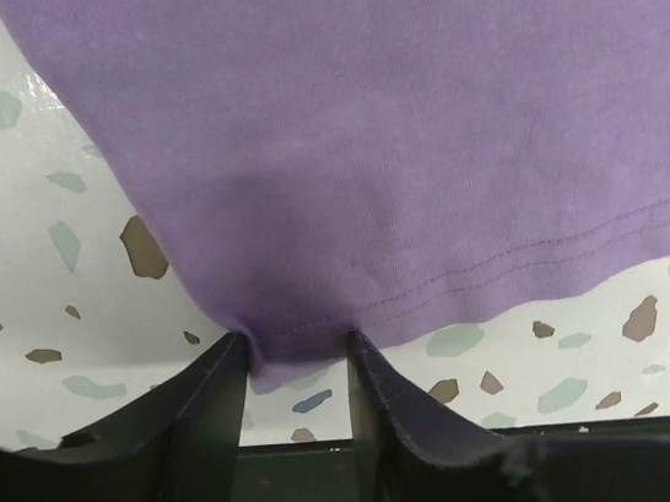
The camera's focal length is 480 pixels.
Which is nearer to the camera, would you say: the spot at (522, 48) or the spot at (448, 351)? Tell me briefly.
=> Pretty sure it's the spot at (522, 48).
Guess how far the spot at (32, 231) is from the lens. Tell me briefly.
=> That's 11.8 centimetres.
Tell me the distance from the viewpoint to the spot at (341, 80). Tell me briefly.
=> About 10.8 centimetres from the camera.
